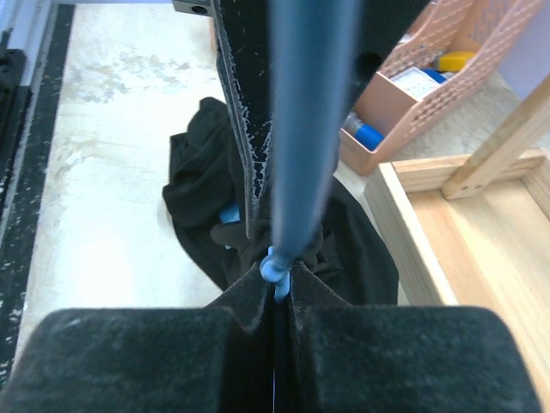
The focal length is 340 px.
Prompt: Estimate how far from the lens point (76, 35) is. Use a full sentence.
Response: From the lens, point (76, 35) is about 52 cm away.

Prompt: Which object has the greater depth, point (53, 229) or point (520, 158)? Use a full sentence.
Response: Of the pair point (53, 229) and point (520, 158), the one farther out is point (520, 158).

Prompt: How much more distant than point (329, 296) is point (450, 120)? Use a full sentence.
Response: Relative to point (329, 296), point (450, 120) is further back by 42 cm.

